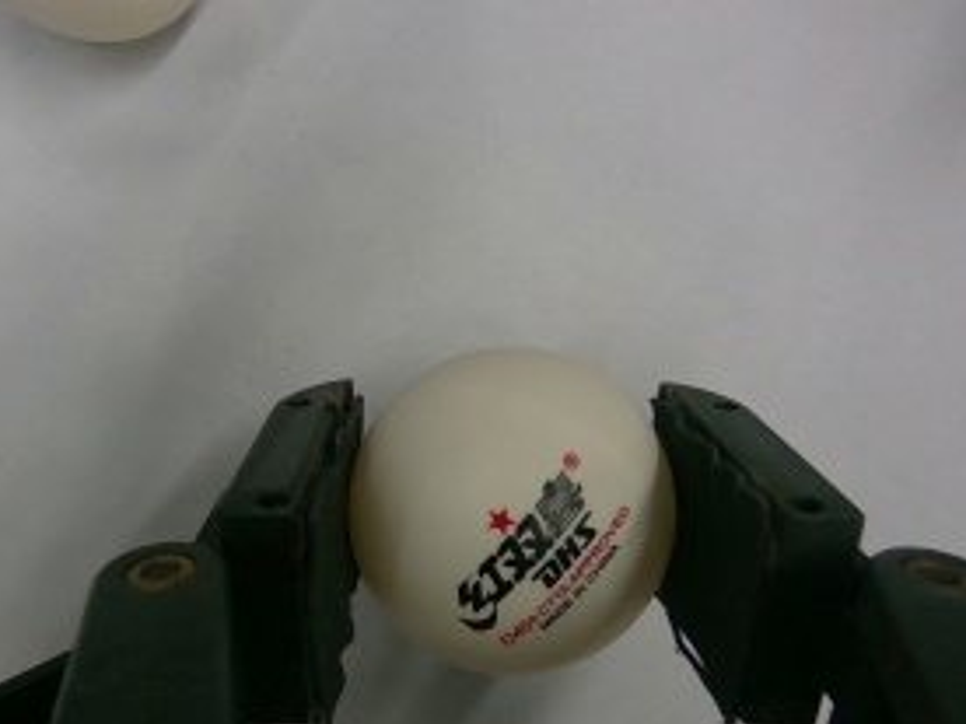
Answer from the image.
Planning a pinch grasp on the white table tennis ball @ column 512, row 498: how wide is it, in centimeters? 3.3 cm.
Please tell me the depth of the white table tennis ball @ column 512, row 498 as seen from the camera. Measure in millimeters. 68 mm.
